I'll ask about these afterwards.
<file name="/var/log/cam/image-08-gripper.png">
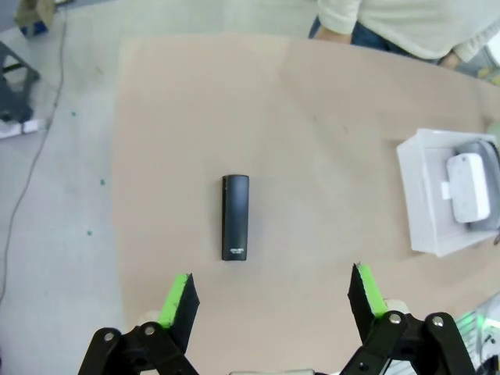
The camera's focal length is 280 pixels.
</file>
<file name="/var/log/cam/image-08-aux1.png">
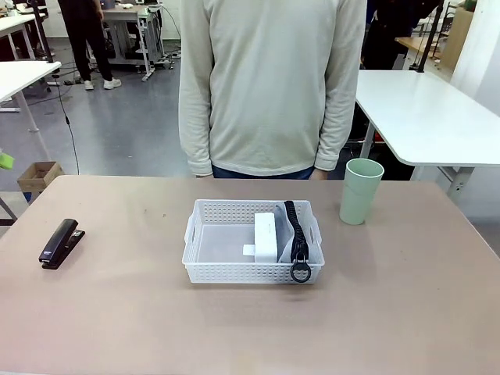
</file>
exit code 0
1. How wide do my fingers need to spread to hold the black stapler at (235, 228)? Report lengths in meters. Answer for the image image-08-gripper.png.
0.034 m.
